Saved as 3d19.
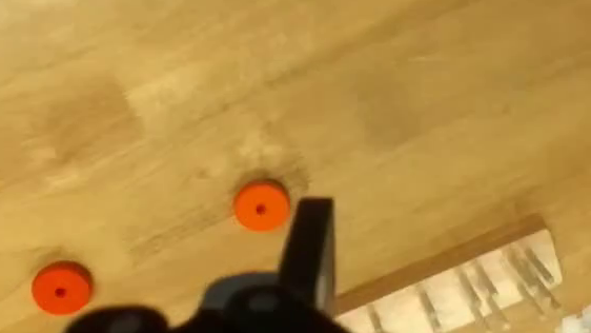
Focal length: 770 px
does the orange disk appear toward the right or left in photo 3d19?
left
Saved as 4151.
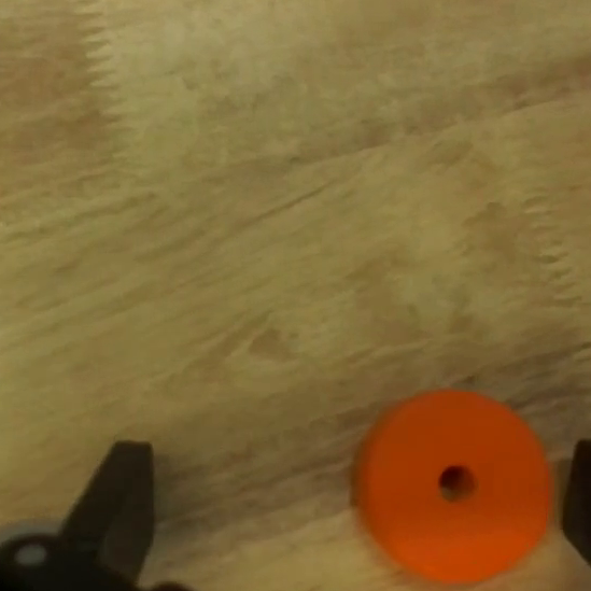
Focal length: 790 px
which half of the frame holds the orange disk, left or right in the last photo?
right
